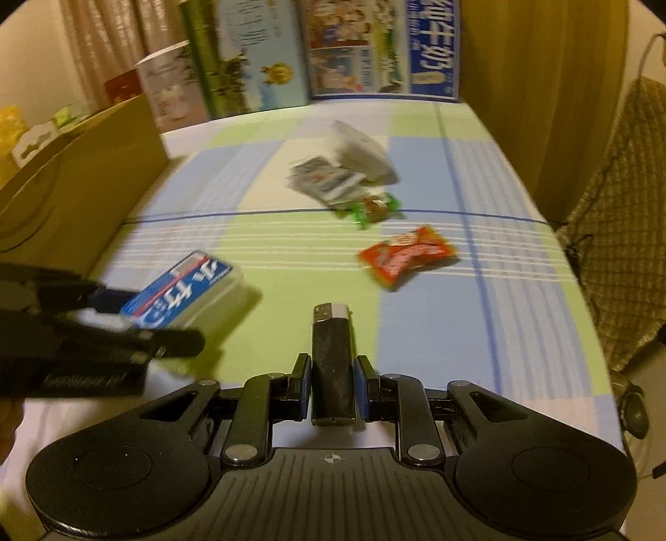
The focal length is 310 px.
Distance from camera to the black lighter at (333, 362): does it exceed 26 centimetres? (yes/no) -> No
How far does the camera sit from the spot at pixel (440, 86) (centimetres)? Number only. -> 45.1
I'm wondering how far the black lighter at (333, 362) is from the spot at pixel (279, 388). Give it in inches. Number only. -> 2.0
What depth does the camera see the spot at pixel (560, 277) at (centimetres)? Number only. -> 20.4
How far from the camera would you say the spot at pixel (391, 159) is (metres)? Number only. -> 0.339
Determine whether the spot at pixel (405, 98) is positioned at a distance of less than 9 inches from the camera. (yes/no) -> No
